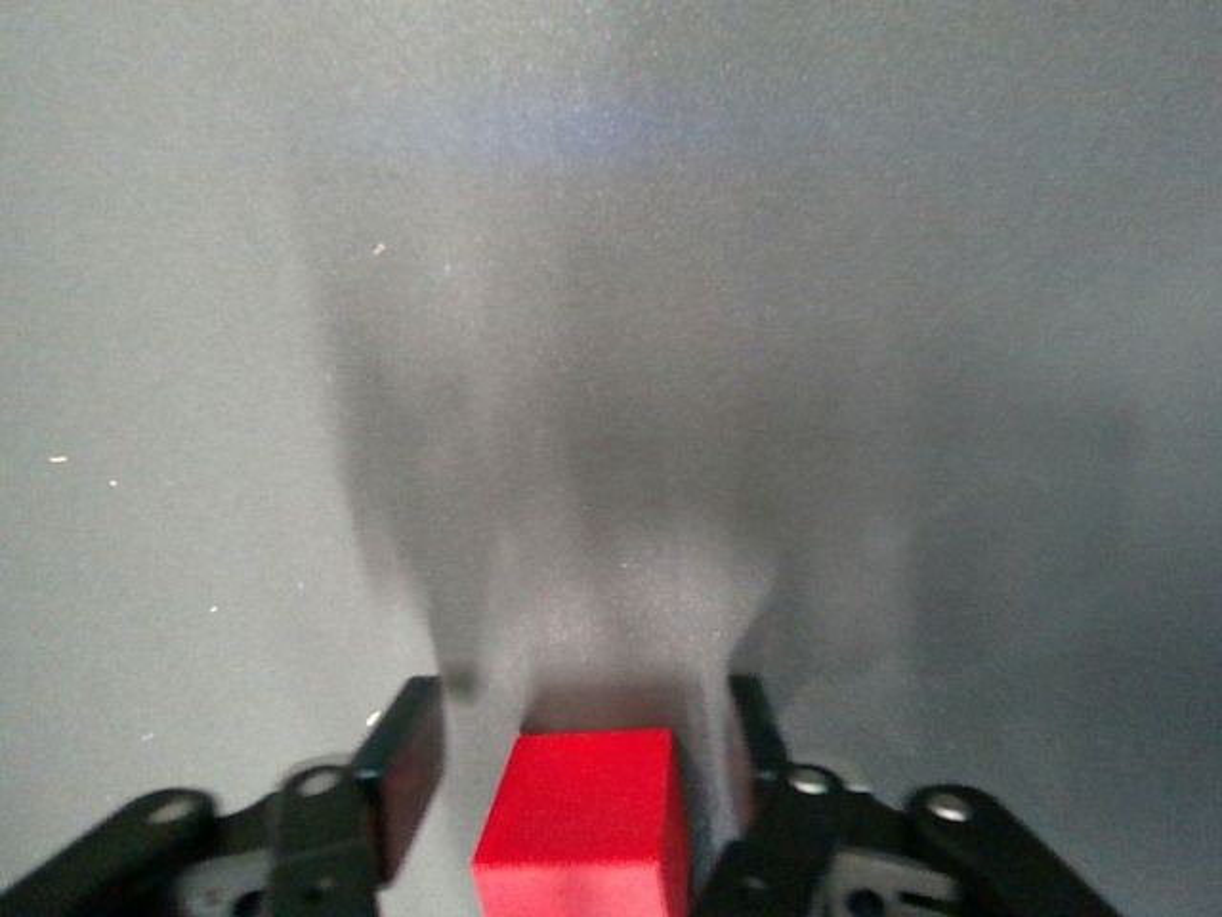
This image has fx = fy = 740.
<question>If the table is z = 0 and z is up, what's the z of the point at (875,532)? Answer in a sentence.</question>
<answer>The point at (875,532) is 0.0in above the table.</answer>
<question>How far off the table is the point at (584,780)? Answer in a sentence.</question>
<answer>Measured up from the table, the point at (584,780) is at 0.7in.</answer>
